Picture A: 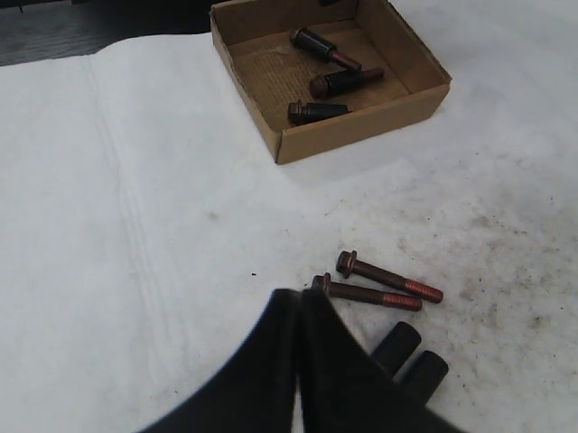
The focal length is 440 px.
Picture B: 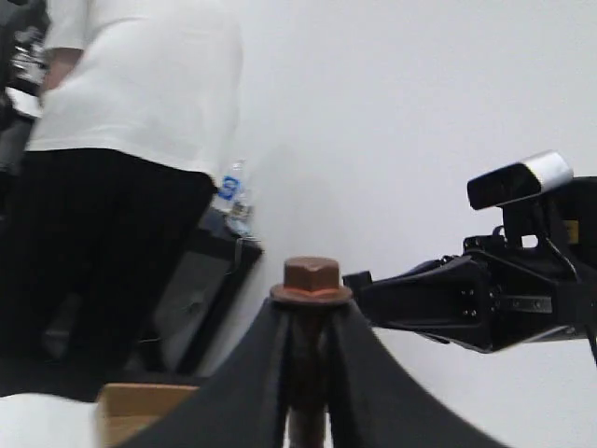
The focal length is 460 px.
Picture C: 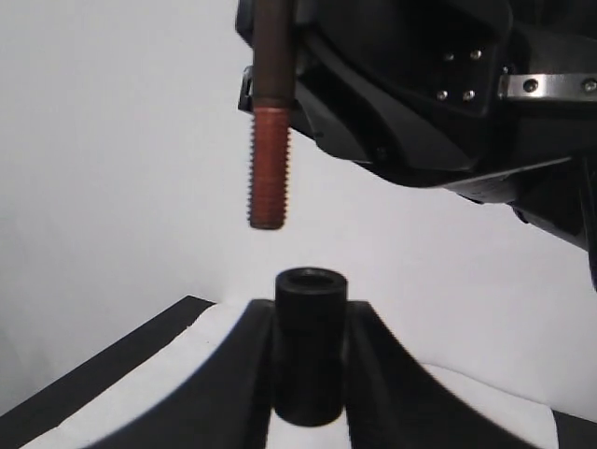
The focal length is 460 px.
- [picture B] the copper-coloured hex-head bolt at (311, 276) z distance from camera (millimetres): 106
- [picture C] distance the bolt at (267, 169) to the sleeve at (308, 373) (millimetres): 45
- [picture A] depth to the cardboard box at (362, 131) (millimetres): 363
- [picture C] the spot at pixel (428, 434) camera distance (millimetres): 64
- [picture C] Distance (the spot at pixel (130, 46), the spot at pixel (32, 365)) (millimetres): 827
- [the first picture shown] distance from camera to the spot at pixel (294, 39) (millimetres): 419
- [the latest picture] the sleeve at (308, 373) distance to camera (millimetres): 101
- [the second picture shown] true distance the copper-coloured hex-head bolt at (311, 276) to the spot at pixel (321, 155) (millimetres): 1033
